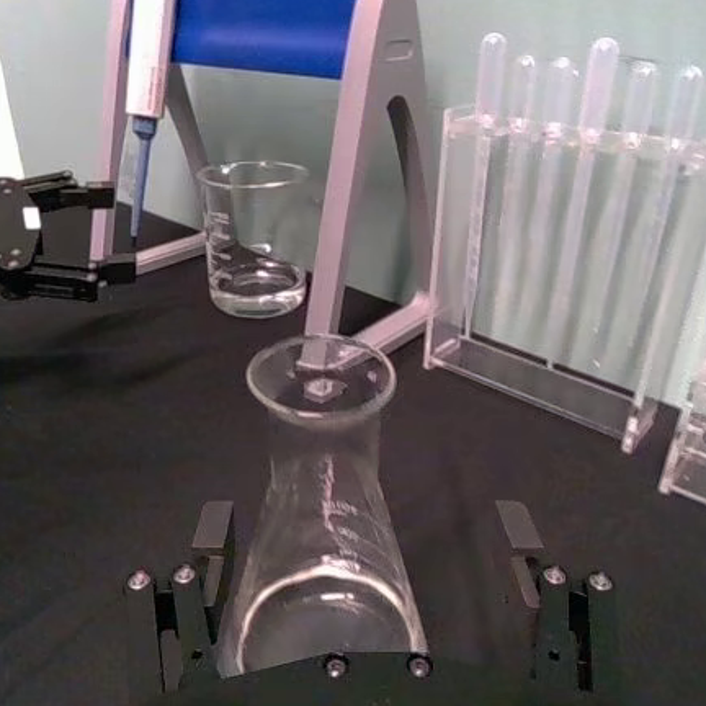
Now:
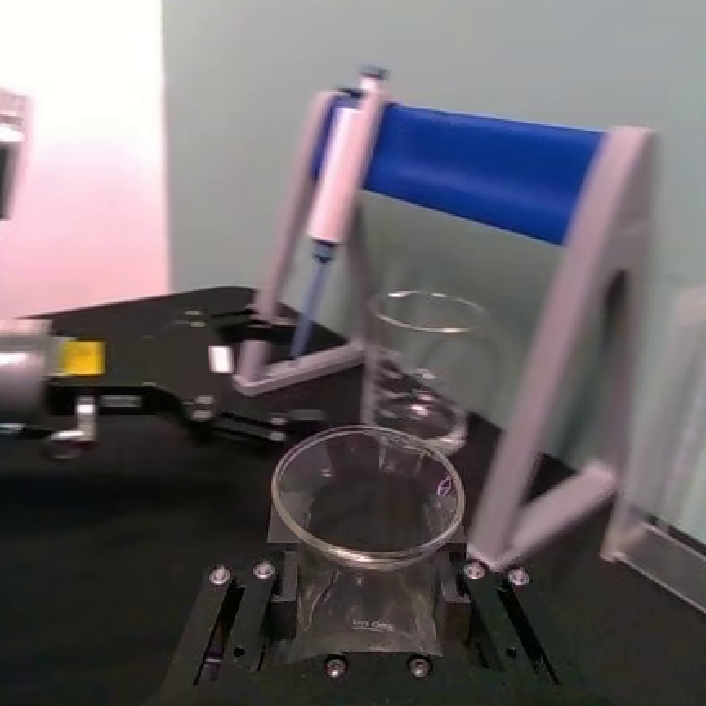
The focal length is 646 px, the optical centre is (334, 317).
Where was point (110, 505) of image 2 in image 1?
out of view
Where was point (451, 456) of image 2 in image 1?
[294, 310]
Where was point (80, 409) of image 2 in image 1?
out of view
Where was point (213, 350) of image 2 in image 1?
[24, 211]
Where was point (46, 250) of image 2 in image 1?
out of view
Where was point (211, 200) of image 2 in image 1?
[54, 116]
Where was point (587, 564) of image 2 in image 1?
[407, 373]
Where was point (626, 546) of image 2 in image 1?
[443, 355]
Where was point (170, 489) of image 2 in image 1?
[19, 366]
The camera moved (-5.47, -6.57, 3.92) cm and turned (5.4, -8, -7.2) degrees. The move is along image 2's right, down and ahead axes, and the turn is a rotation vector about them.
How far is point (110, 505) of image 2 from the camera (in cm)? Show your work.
Same point in image 1: out of view, so can't triangulate
Depth ≈ 44.0 cm
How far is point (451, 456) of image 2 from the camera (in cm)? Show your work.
Same point in image 1: (294, 310)
Lens distortion: small
Corrected for the turn = (294, 310) rotated by (-5.4, 8, 7.2) degrees = (382, 372)
Shift in y = 372 − 456 = -84 px
Pixels from centre = 372 − 317 = 55 px
Depth = (focal length × move down − pixels from centre × move ahead) / shift = (646 × (-6.57) − 55 × 3.92) / (-84) = (-4244.22 − 215.6) / (-84) = -4459.82 / (-84) = 53.1 cm
